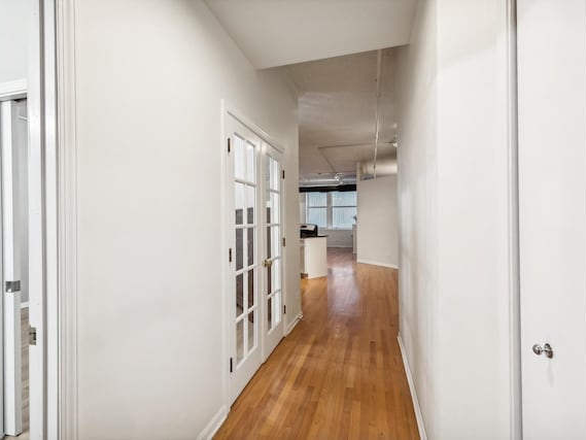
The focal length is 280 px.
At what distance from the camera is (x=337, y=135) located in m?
5.76

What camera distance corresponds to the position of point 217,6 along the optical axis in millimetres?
1750

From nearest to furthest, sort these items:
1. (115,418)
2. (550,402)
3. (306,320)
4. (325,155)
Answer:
(550,402) → (115,418) → (306,320) → (325,155)

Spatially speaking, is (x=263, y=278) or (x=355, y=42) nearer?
(x=355, y=42)

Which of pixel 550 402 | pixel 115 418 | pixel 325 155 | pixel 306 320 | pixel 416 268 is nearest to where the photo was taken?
pixel 550 402

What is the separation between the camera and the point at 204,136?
1.73 meters

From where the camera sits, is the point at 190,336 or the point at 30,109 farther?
the point at 190,336

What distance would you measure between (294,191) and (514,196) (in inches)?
102

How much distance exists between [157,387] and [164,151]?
1116 millimetres

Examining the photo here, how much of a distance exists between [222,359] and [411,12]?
2.57 m

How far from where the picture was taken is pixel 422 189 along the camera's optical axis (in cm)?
170

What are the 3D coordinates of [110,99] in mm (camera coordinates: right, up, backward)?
(-705, 467, -1095)

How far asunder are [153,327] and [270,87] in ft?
7.95

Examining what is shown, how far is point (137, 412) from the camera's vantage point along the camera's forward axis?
120 centimetres

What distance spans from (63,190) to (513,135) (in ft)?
5.47

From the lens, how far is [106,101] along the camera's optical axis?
42.4 inches

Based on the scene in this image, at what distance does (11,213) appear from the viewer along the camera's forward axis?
1701 millimetres

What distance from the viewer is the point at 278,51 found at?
2225 mm

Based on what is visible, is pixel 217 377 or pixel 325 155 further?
pixel 325 155

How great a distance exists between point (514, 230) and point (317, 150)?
610cm

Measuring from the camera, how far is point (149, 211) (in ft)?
4.22

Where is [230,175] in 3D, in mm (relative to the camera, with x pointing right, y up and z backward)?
(-450, 318, -2022)

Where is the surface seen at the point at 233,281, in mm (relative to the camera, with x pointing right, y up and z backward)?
(-435, -450, -2057)
